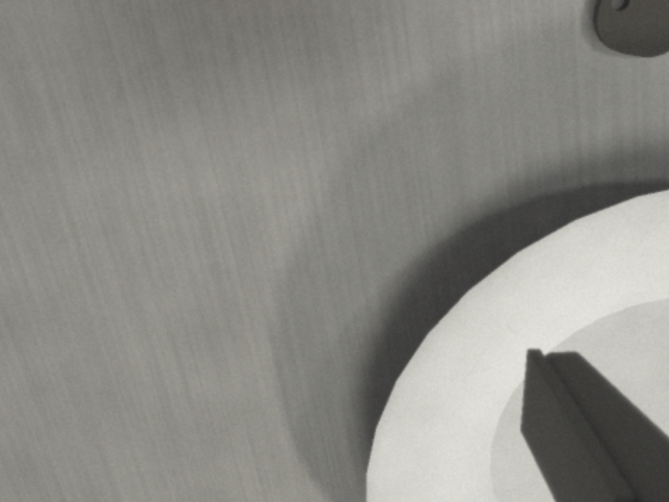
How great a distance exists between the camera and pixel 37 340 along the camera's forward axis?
0.720 feet

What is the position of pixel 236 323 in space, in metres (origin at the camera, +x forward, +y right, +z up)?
(0.222, -0.026, -0.019)

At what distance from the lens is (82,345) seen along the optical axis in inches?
8.71

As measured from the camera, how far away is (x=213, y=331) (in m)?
0.223

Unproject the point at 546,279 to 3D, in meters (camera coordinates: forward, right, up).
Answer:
(0.208, 0.051, -0.007)

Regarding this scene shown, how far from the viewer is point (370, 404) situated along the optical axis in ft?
0.775

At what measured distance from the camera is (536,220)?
21.8cm

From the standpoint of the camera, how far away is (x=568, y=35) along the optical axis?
199 mm

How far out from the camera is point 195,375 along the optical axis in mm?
228

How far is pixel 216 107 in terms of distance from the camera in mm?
198
